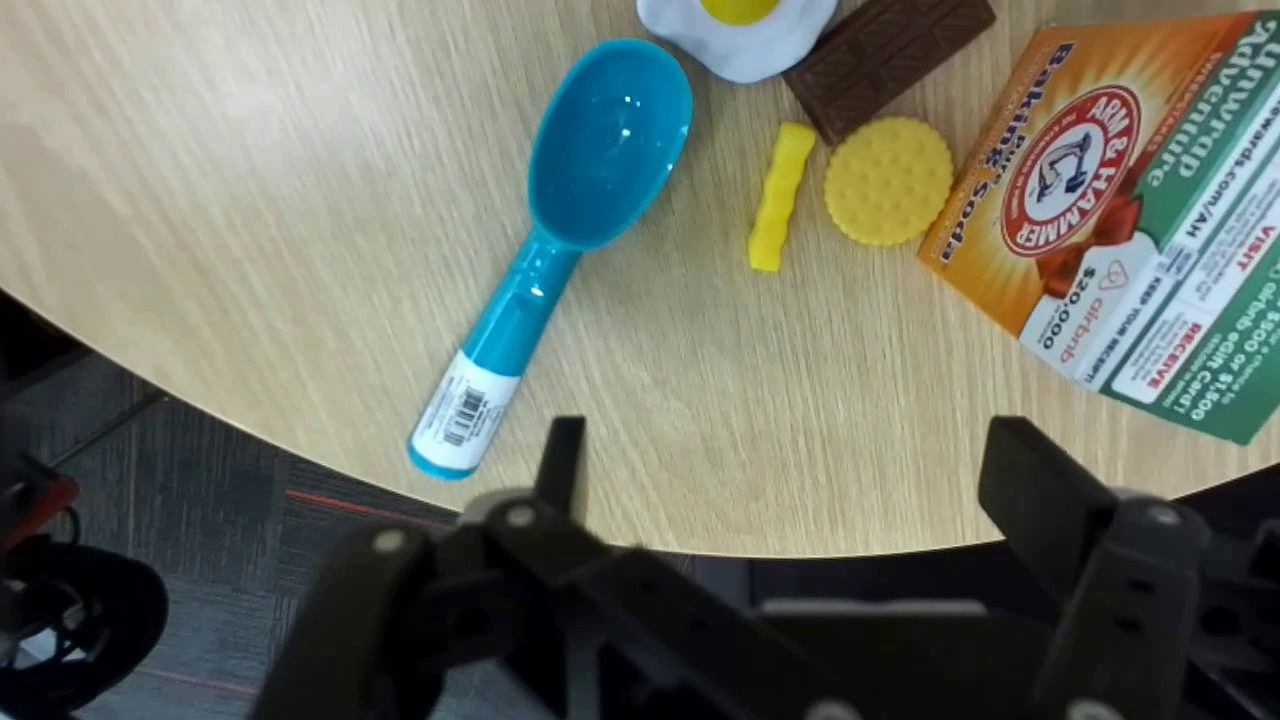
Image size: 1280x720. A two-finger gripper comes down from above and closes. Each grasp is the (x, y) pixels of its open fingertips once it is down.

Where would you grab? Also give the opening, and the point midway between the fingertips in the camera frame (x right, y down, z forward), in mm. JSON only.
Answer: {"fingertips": [[520, 91], [691, 185]], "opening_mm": 68, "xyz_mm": [-13, -79, 262]}

